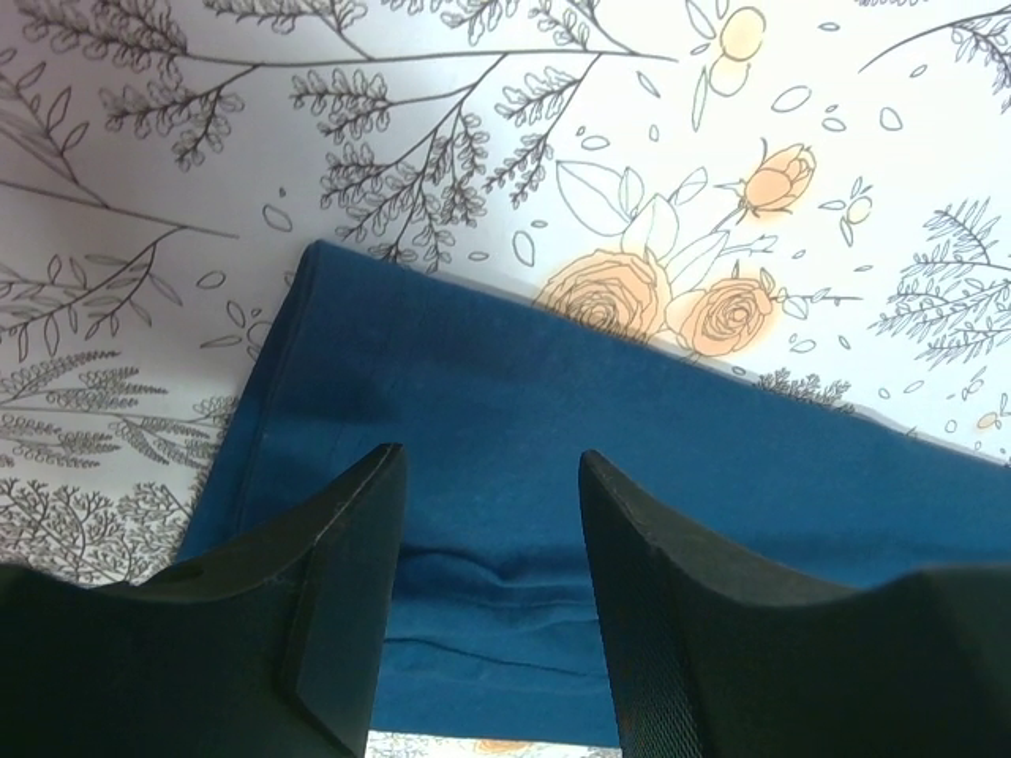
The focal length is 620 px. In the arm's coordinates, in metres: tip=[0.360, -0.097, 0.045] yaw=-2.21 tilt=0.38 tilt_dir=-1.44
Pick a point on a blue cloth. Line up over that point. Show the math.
Blue cloth: at (493, 387)
Where the gripper would land: (461, 394)
Error right in the image ≈ 0.009 m
Error up in the image ≈ 0.001 m
Image right, in the arm's axes = (cos(yaw), sin(yaw)) = (cos(-2.21), sin(-2.21)) = (-0.597, -0.803)
Image up, in the arm's axes = (-sin(yaw), cos(yaw)) = (0.803, -0.597)
Move = error right × image right + error up × image up = 0.009 × (-0.597, -0.803) + 0.001 × (0.803, -0.597) = (-0.005, -0.008) m
Target = tip + move = (0.360, -0.097) + (-0.005, -0.008) = (0.355, -0.105) m
Length of the move = √((-0.005)² + (-0.008)²) = 0.009 m
Lined up to begin with (within 0.02 m)? 0.009 < 0.02, so yes
